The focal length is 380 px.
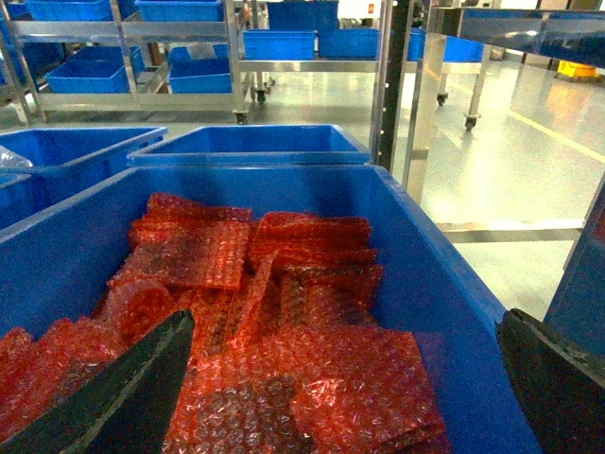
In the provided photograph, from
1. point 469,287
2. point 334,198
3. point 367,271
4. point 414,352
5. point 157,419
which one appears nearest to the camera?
point 157,419

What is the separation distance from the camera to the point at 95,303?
385 millimetres

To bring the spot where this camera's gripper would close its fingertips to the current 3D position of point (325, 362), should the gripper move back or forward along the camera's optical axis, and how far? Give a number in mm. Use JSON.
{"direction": "forward", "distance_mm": 145}

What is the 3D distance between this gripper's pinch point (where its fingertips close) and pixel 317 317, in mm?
261

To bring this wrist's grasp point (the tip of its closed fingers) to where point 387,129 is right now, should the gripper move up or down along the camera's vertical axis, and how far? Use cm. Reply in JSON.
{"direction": "up", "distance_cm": 24.3}

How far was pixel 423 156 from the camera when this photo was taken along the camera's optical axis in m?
0.794

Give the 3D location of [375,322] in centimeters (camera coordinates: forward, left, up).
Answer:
(40.3, -7.1, -9.2)

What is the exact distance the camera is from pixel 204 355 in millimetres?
287

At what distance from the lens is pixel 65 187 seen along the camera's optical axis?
0.538m

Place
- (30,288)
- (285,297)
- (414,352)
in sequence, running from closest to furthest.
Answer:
(414,352), (30,288), (285,297)

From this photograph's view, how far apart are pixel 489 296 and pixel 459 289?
0.052 feet

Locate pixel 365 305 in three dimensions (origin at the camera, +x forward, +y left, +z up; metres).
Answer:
(0.430, -0.064, -0.080)

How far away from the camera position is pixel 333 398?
0.222 meters

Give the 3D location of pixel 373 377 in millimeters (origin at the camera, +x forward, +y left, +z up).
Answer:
(237, -40, -89)

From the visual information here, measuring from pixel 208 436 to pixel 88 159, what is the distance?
0.524 meters

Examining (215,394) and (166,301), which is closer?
(215,394)

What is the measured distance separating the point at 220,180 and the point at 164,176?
0.251 ft

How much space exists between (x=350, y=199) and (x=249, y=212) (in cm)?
14.3

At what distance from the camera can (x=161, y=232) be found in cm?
45.9

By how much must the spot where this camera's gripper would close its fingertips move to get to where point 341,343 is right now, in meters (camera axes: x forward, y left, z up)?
(0.163, -0.014, -0.053)

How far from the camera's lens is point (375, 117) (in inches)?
30.74

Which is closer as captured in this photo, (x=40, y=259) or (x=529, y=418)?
(x=529, y=418)

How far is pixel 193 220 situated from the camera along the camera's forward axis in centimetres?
47.5

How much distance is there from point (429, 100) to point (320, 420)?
0.675 m

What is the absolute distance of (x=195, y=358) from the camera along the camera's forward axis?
0.277m

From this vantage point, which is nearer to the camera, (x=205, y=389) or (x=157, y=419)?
(x=157, y=419)
